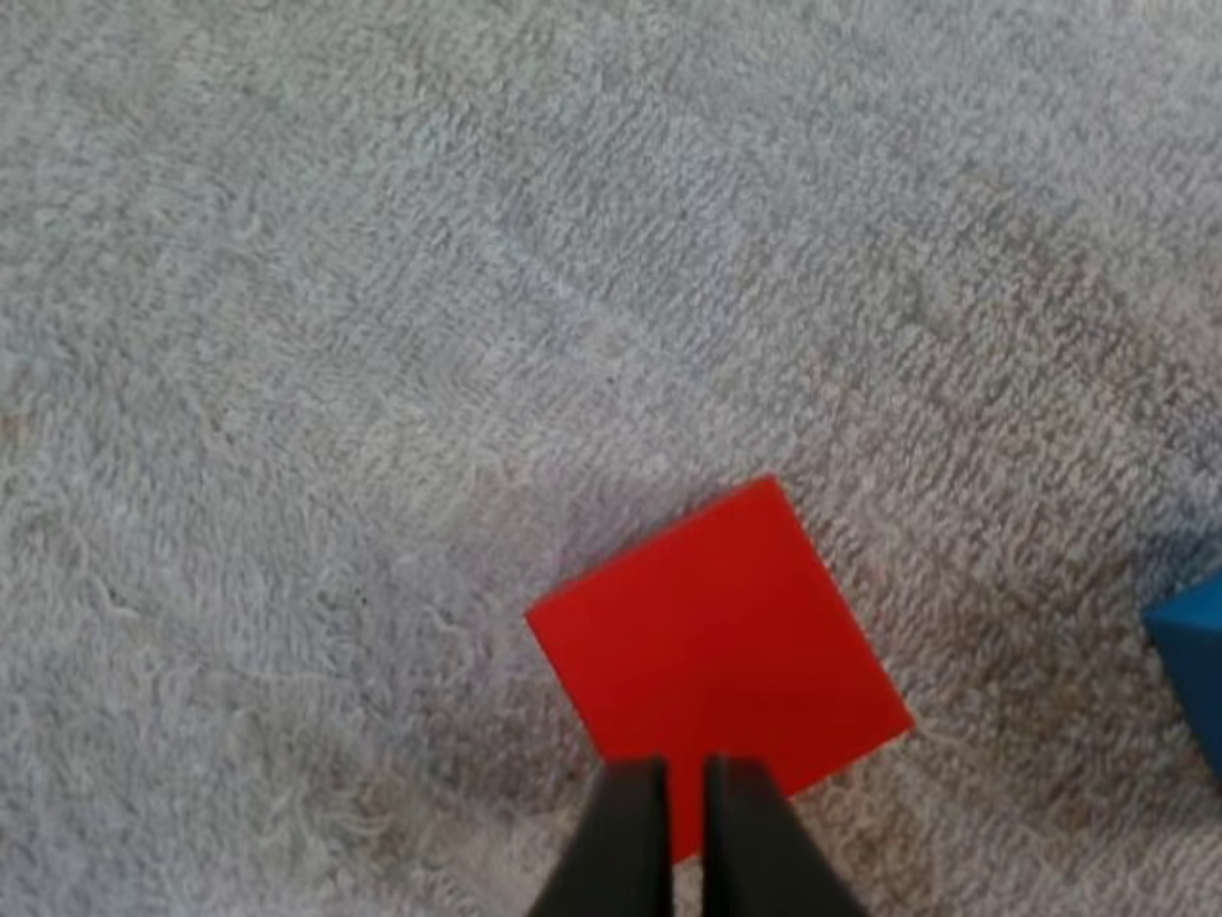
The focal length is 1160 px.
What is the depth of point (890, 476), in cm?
19.4
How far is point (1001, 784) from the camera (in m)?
0.193
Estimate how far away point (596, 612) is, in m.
0.160
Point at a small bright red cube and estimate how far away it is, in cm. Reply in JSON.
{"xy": [715, 639], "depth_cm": 16.1}
